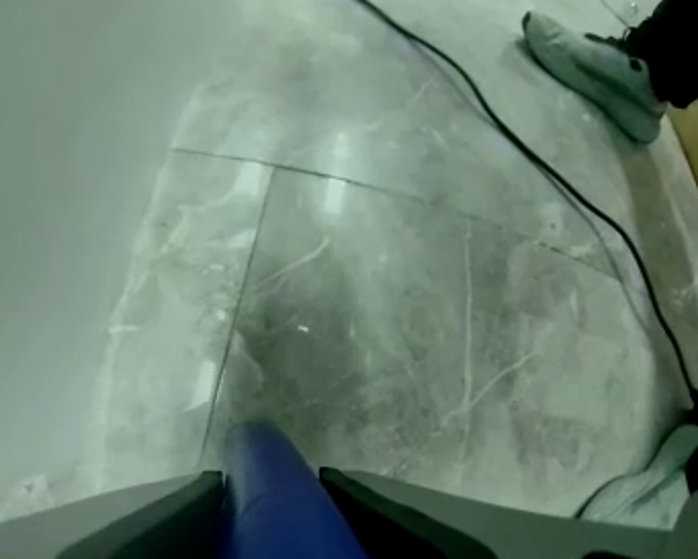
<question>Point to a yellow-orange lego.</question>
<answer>I can't answer that: there isn't a yellow-orange lego in the photo.</answer>
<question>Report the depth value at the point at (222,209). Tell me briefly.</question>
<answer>I'd estimate 23.7 centimetres.</answer>
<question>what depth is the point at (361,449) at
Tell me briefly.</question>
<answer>About 21.4 centimetres.</answer>
